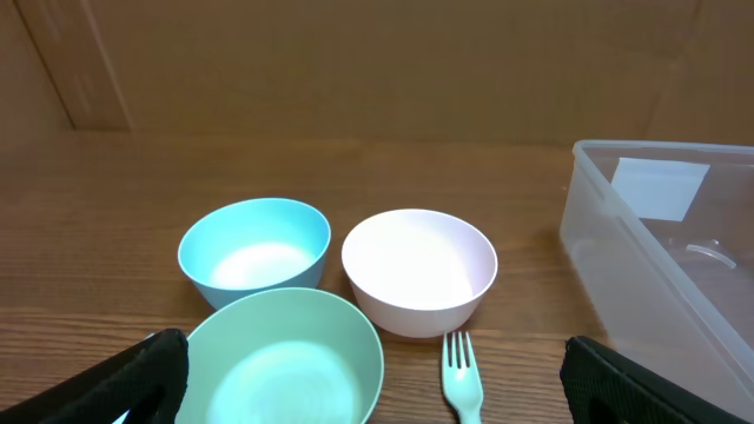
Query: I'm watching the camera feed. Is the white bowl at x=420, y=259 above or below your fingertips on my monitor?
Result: Above.
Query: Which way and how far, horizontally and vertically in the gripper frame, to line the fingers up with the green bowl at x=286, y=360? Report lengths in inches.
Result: 2.5 in left and 5.3 in down.
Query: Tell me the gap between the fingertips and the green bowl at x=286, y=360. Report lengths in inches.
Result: 7.5 in.
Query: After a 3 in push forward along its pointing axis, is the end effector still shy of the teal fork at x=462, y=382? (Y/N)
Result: Y.
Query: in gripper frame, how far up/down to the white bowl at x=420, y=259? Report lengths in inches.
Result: 4.6 in down.
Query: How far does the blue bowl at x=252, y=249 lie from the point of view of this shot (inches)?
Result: 14.2 in.
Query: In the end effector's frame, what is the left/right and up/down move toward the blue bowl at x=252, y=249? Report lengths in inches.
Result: 4.6 in left and 4.6 in down.
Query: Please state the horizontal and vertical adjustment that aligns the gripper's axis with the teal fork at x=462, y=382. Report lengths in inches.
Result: 2.2 in right and 5.3 in down.
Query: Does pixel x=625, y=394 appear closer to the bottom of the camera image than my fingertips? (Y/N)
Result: Y.
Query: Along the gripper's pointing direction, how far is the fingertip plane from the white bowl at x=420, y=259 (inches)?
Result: 8.7 in.
